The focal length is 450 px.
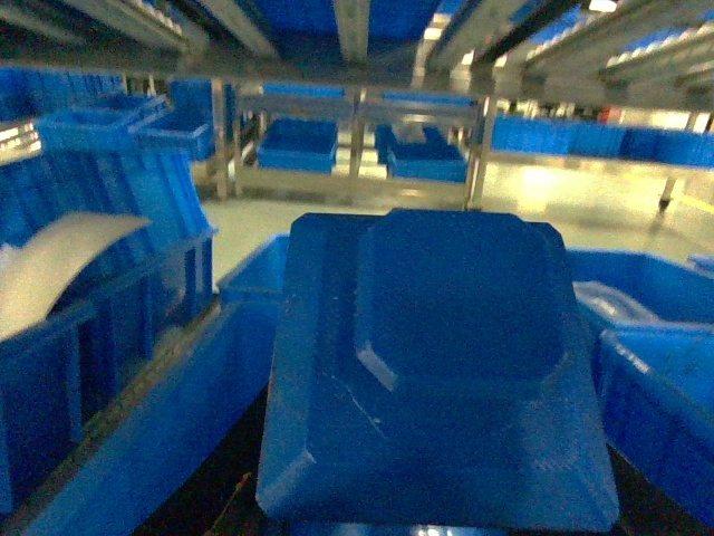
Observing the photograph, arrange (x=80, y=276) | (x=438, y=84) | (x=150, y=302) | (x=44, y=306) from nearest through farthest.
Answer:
(x=44, y=306), (x=80, y=276), (x=150, y=302), (x=438, y=84)

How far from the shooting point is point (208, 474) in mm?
64

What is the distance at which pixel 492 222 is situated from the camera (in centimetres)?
7.1

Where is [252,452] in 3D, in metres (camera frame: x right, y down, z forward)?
(-0.017, 0.025, 0.066)

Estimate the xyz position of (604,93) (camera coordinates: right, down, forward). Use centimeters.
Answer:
(41.4, -32.8, 78.6)

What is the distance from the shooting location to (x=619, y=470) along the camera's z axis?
0.067m

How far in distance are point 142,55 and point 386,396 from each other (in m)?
0.869

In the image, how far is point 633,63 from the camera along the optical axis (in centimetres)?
69.0

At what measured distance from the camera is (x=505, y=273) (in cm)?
6.7

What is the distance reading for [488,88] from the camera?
77.8 cm

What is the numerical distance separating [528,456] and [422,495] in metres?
0.015

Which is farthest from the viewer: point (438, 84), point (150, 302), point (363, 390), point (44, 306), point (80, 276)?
point (438, 84)

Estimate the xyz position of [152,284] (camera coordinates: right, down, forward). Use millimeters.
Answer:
(-323, 7, 674)

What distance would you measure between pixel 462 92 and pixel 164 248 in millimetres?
559

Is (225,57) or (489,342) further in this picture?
(225,57)

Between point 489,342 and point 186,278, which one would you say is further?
point 186,278

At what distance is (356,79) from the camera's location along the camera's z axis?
29.81 inches

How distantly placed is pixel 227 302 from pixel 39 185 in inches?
9.94

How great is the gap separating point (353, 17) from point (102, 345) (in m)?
0.500

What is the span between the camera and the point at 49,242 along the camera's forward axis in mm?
485

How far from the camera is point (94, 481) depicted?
0.239m

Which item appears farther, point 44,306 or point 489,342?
point 44,306

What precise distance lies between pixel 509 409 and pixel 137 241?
67.7 cm
